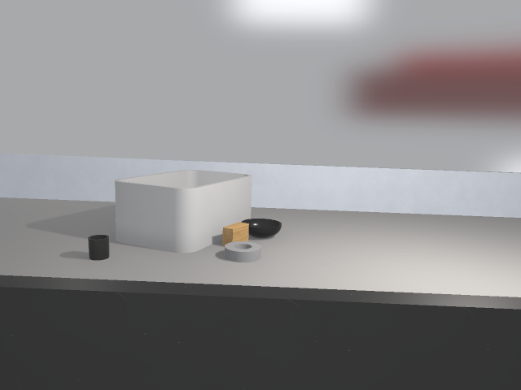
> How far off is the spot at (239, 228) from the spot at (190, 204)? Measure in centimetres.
11.6 cm.
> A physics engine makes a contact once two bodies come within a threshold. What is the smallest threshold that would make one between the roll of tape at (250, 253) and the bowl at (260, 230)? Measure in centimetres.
7.0 cm.
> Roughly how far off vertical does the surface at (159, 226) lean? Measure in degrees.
0 degrees.
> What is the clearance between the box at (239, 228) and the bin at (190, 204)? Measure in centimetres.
2.5 cm.
